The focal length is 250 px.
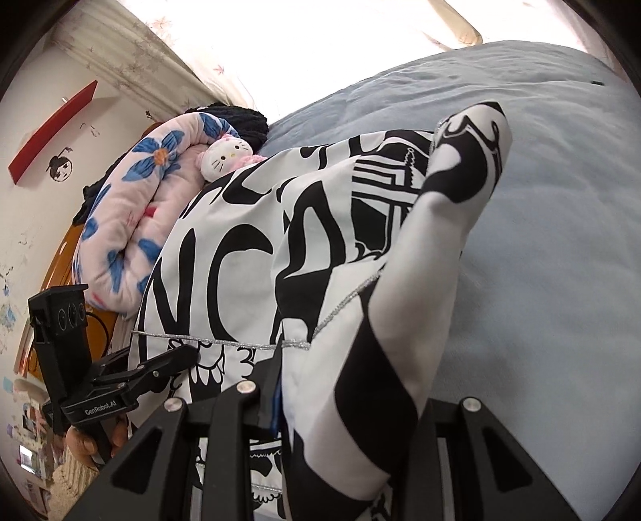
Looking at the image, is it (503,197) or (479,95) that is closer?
(503,197)

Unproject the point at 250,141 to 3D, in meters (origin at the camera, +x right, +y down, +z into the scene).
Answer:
(-0.273, -0.511, 0.812)

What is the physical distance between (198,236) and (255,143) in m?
0.83

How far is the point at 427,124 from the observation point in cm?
36.3

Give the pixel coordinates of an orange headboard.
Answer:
[56,261]

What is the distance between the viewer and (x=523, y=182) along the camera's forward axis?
212 mm

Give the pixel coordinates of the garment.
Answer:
(240, 249)

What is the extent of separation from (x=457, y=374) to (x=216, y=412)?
19.5 cm

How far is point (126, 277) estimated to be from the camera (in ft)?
1.47

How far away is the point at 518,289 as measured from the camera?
17.4 cm

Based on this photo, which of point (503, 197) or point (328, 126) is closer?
point (503, 197)

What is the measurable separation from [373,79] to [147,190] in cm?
81.7

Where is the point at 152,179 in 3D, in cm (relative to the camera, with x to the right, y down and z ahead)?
(-44.0, -24.9, 49.3)

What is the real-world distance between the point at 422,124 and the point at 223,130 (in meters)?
0.63

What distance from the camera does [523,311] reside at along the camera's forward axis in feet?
0.53

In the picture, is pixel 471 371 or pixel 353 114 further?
pixel 353 114

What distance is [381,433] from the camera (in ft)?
0.17

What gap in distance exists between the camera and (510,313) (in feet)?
0.56

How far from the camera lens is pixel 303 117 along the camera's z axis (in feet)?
2.51
